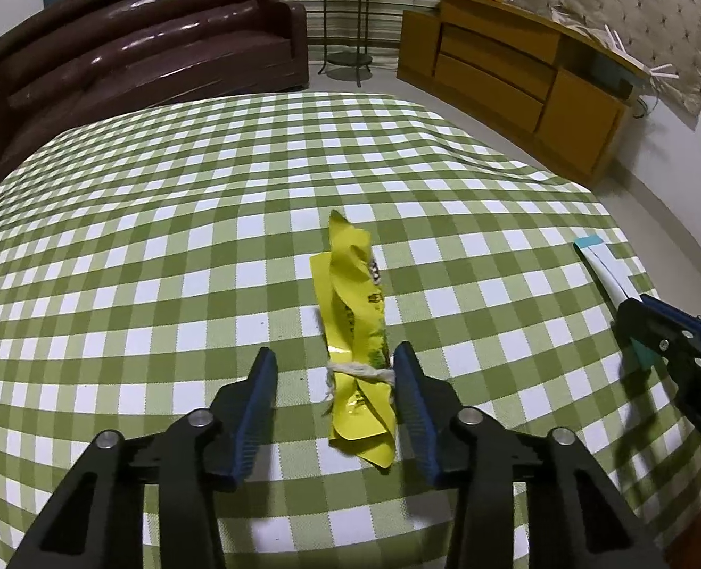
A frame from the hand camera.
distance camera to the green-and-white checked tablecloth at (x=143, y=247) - 6.2 inches
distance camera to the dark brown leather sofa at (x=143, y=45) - 44.4 inches
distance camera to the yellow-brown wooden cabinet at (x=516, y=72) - 44.0 inches
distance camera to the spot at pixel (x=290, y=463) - 4.1 inches
